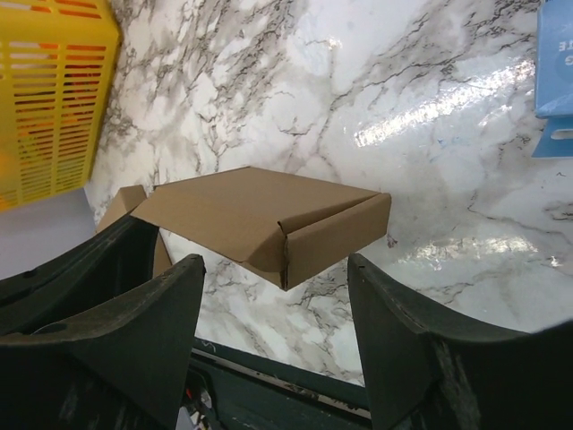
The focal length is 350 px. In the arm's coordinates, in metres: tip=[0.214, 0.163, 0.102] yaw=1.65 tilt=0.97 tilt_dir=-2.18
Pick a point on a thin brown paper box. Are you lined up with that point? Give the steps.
Thin brown paper box: at (285, 226)
Going straight down, the gripper lands at: (284, 259)
Gap right in the picture ≈ -0.003 m
Gap up in the picture ≈ 0.013 m
Picture right, in the arm's axes = (cos(yaw), sin(yaw)) = (cos(1.65), sin(1.65)) = (-0.079, 0.997)
Picture up, in the arm's axes = (-sin(yaw), cos(yaw)) = (-0.997, -0.079)
Move = gap right × picture right + gap up × picture up = -0.003 × (-0.079, 0.997) + 0.013 × (-0.997, -0.079) = (-0.013, -0.004) m
Goal = tip + move = (0.214, 0.163) + (-0.013, -0.004) = (0.201, 0.159) m
Distance to move = √((-0.013)² + (-0.004)²) = 0.014 m
Lined up (within 0.02 m)? 0.014 < 0.02, so yes
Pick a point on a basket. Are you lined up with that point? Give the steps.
Basket: at (58, 44)
Going straight down, the gripper lands at: (284, 259)
Gap right in the picture ≈ -0.348 m
Gap up in the picture ≈ 0.124 m
Picture right, in the arm's axes = (cos(yaw), sin(yaw)) = (cos(1.65), sin(1.65)) = (-0.079, 0.997)
Picture up, in the arm's axes = (-sin(yaw), cos(yaw)) = (-0.997, -0.079)
Move = gap right × picture right + gap up × picture up = -0.348 × (-0.079, 0.997) + 0.124 × (-0.997, -0.079) = (-0.096, -0.357) m
Goal = tip + move = (0.214, 0.163) + (-0.096, -0.357) = (0.118, -0.194) m
Distance to move = √((-0.096)² + (-0.357)²) = 0.370 m
Lined up (within 0.02 m)? 0.370 ≥ 0.02, so no
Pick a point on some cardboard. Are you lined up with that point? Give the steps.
Cardboard: at (128, 197)
Going straight down, the gripper lands at: (284, 259)
Gap right in the picture ≈ -0.366 m
Gap up in the picture ≈ -0.053 m (measured in the arm's xy plane; from this camera angle, the point appears above the landing spot)
Picture right, in the arm's axes = (cos(yaw), sin(yaw)) = (cos(1.65), sin(1.65)) = (-0.079, 0.997)
Picture up, in the arm's axes = (-sin(yaw), cos(yaw)) = (-0.997, -0.079)
Move = gap right × picture right + gap up × picture up = -0.366 × (-0.079, 0.997) + (-0.053) × (-0.997, -0.079) = (0.082, -0.361) m
Goal = tip + move = (0.214, 0.163) + (0.082, -0.361) = (0.296, -0.198) m
Distance to move = √(0.082² + (-0.361)²) = 0.370 m
Lined up (within 0.02 m)? 0.370 ≥ 0.02, so no
